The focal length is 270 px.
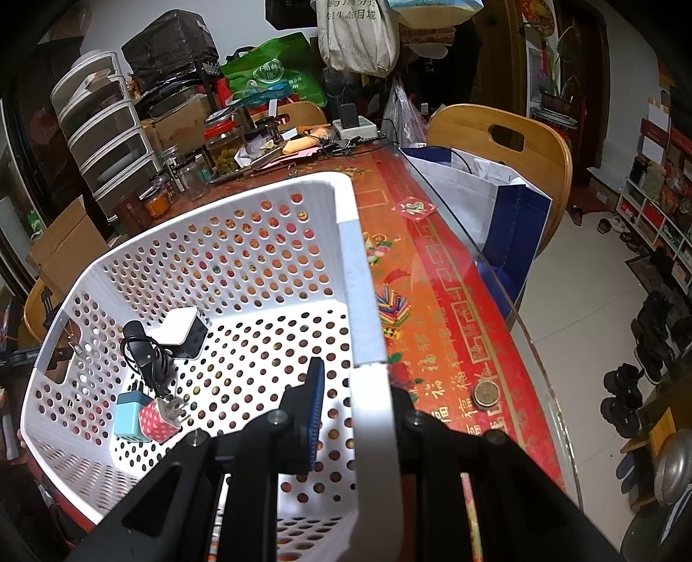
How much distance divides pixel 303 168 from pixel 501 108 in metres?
1.79

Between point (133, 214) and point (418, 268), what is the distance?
26.58 inches

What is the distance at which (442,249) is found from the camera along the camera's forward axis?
0.942ft

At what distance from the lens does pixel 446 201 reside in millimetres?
470

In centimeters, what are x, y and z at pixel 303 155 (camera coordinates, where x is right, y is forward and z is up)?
(-9.0, 52.6, 31.1)

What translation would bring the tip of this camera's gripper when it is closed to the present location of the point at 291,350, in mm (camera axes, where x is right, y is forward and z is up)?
(-46, 90, -9)

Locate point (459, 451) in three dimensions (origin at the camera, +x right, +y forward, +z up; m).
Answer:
(0.035, 0.066, -0.047)

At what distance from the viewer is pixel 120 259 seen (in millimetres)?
197

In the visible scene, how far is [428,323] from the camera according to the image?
0.747ft

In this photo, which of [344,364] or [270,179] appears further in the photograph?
[270,179]

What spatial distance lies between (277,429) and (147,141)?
2.919 ft

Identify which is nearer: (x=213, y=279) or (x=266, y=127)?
(x=213, y=279)

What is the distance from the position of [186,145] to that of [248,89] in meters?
0.34

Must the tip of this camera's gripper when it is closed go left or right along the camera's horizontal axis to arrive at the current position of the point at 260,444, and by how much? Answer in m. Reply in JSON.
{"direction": "left", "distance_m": 0.025}

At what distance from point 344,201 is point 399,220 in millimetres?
219

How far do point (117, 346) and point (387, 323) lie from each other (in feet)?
1.01

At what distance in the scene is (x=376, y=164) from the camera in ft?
1.58

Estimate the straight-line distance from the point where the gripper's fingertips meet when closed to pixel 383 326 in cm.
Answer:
11.0

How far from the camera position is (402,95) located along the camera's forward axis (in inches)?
25.18

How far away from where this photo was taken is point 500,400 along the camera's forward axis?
6.60 inches

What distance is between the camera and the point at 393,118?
27.06 inches

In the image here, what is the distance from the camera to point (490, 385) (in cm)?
17.5

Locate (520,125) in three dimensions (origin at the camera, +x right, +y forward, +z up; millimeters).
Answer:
(354, 365, 346)

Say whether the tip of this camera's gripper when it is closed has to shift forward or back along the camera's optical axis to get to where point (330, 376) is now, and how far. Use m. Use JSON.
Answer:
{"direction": "forward", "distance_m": 0.070}

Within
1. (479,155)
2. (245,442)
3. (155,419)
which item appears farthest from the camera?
(479,155)

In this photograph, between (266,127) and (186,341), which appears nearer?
(186,341)

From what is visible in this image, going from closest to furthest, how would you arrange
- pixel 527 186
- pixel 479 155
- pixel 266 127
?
pixel 527 186 < pixel 479 155 < pixel 266 127
